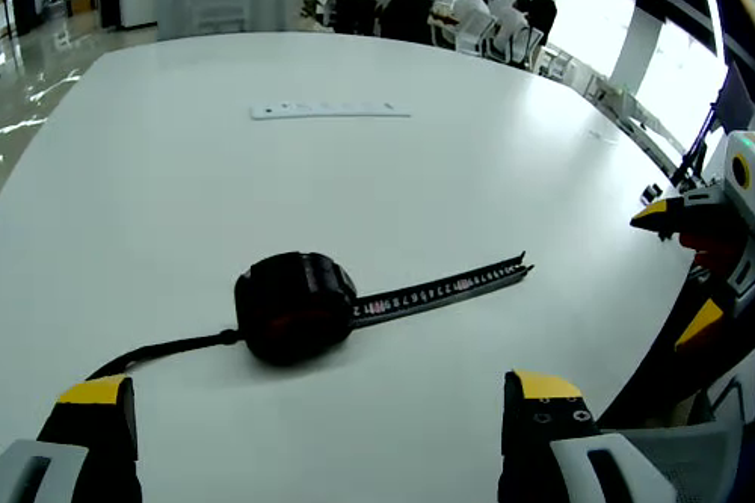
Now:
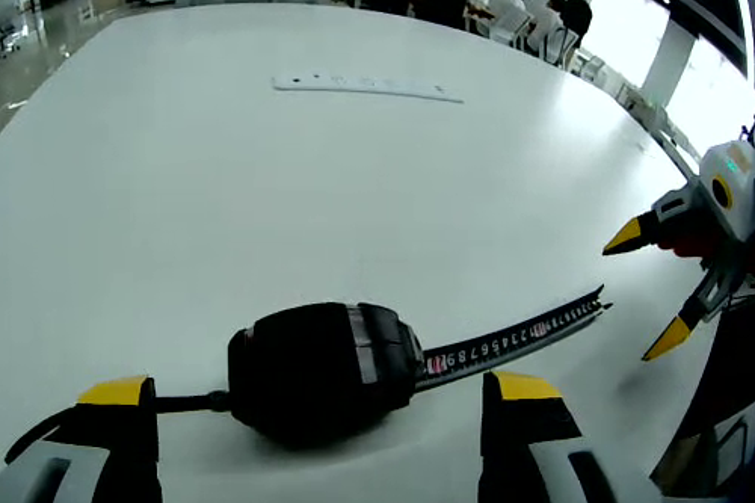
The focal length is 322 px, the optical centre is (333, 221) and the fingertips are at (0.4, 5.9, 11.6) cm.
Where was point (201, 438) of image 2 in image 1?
[216, 366]
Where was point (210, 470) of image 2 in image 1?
[224, 386]
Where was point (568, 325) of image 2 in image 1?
[490, 282]
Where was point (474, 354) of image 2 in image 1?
[406, 301]
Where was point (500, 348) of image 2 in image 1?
[427, 297]
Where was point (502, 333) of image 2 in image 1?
[427, 286]
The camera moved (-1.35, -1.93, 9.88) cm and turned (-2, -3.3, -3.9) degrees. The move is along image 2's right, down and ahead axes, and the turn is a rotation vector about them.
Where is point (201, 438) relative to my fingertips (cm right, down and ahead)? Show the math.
Match in image 1: (216, 366)
Lens distortion: too large to triangulate
Estimated depth ≈ 13.6 cm
Right of the camera ≈ -7.2 cm
Down from the camera ≈ 11.9 cm
From the fingertips = (right, down, depth) - fingertips = (-7.2, 11.9, 13.6) - (0.4, 5.9, 11.6) = (-7.6, 6.0, 2.0) cm
Between the fingers? no
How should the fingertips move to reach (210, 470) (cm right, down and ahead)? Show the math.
Match in image 1: (224, 386)
Lens distortion: too large to triangulate
Estimated depth ≈ 12.5 cm
Right of the camera ≈ -6.6 cm
Down from the camera ≈ 13.4 cm
From the fingertips = (right, down, depth) - fingertips = (-6.6, 13.4, 12.5) - (0.4, 5.9, 11.6) = (-7.0, 7.5, 0.9) cm
Between the fingers? no
